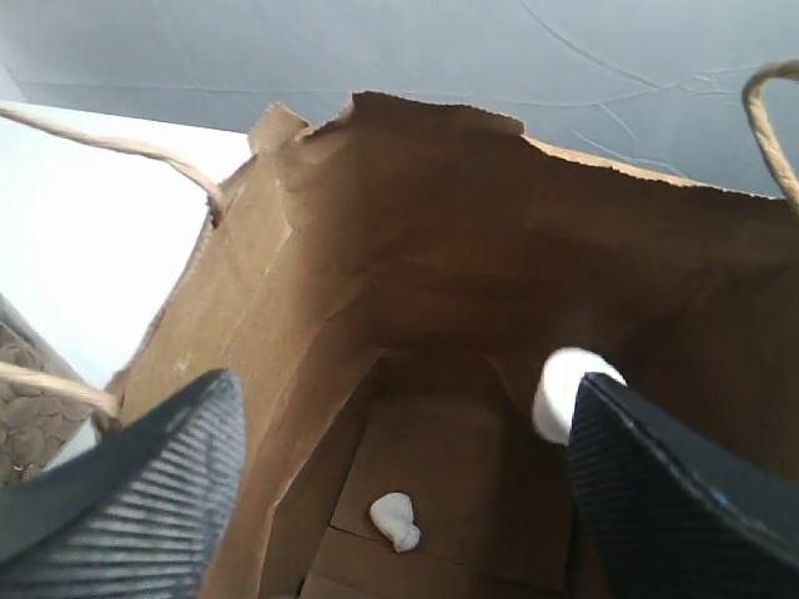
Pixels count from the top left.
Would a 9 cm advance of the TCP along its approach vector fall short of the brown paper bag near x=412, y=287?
yes
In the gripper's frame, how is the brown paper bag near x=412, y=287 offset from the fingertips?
0.8 cm right; 4.0 cm down; 18.5 cm forward
